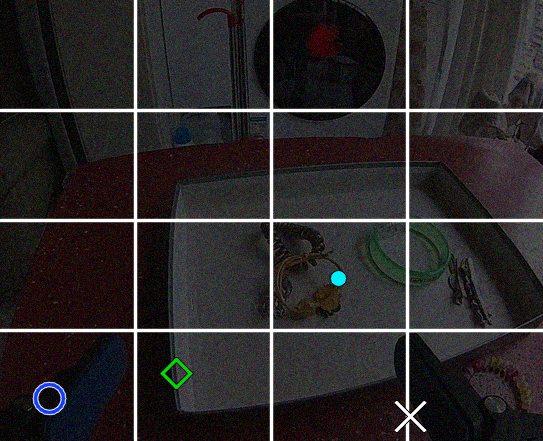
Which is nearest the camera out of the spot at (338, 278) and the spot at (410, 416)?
spot at (410, 416)
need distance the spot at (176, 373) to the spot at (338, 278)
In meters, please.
0.146
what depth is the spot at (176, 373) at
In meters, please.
0.162
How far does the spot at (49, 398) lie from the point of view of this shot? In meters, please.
0.060
